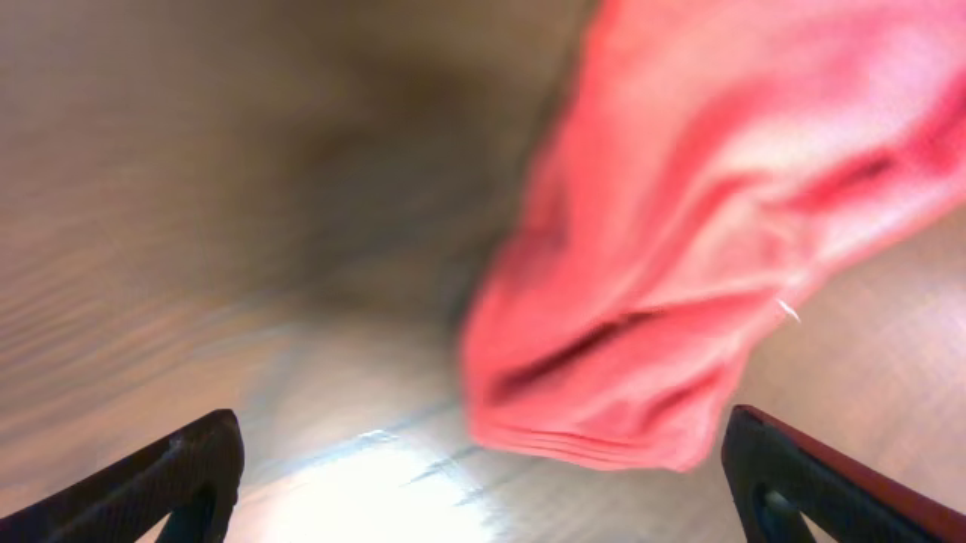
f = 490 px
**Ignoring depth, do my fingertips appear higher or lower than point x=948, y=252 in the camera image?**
In the camera image, the fingertips appear lower than point x=948, y=252.

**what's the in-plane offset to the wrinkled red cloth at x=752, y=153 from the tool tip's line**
Shift 12.2 cm to the right and 2.8 cm up.

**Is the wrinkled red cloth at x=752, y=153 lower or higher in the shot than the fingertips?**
The wrinkled red cloth at x=752, y=153 is higher in the shot.

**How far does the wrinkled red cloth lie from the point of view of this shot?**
Its depth is about 21.8 cm.

